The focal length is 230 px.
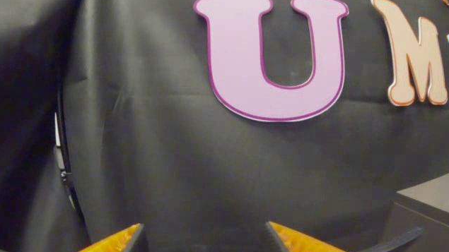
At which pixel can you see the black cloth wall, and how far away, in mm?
(174, 154), 418 mm

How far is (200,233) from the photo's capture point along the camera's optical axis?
0.433m

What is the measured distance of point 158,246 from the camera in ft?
1.405

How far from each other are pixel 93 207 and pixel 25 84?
257 millimetres

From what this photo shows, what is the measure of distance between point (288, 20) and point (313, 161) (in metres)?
0.314

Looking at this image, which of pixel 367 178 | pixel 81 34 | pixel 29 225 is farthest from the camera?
pixel 367 178

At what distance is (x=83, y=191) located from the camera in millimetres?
317

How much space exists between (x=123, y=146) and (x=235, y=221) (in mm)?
277

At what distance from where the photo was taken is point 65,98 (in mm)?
316

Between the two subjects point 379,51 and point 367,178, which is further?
point 367,178

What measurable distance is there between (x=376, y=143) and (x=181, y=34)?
0.469m

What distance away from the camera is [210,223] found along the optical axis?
432 millimetres

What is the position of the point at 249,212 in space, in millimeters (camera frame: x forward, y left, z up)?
(432, -53, -199)

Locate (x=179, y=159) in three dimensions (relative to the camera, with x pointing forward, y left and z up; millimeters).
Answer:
(419, 84, -70)

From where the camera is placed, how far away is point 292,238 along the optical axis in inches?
4.50

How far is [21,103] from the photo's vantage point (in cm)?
23.3

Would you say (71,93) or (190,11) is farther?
(190,11)

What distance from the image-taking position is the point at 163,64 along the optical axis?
15.93 inches
